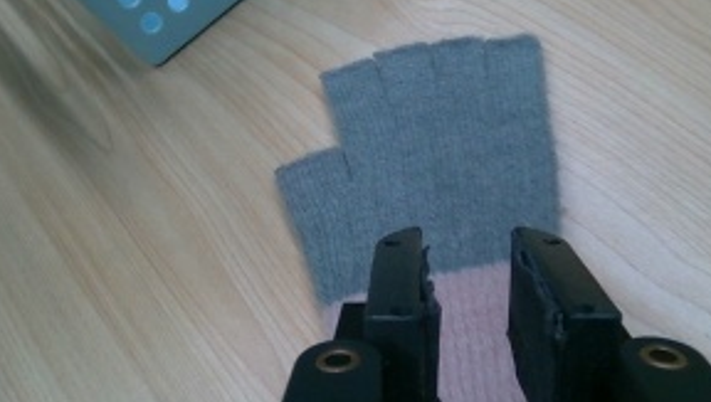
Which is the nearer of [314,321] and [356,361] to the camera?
[356,361]

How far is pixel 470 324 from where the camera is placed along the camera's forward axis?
0.552 feet

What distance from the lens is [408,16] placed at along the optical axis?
246mm

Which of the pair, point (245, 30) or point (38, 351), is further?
point (245, 30)

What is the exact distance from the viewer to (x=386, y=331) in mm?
75

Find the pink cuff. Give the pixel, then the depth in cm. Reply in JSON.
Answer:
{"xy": [467, 346], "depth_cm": 16.5}

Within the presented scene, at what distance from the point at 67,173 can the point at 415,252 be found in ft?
0.703

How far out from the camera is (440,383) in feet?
0.532

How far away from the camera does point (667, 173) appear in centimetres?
18.7

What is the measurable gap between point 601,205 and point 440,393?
0.091m

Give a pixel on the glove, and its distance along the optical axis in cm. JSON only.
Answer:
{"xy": [443, 171], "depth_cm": 20.0}

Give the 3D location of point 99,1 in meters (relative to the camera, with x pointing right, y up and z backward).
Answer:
(-0.100, 0.079, -0.232)

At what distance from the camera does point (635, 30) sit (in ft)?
0.705

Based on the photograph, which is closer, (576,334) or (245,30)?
(576,334)

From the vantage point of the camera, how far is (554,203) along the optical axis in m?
0.186

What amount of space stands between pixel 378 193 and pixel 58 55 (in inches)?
7.47

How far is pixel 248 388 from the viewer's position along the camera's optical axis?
0.194 metres

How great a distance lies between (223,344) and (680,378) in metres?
0.172

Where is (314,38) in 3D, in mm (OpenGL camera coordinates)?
(-17, 74, -254)
